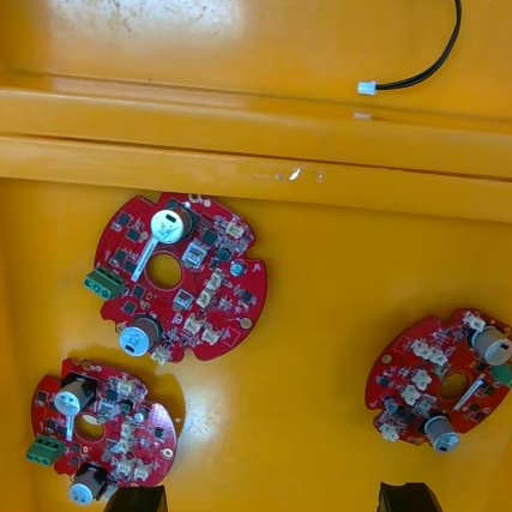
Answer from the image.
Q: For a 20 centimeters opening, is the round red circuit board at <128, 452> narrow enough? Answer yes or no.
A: yes
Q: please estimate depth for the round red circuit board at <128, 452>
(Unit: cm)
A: around 27.8 centimeters
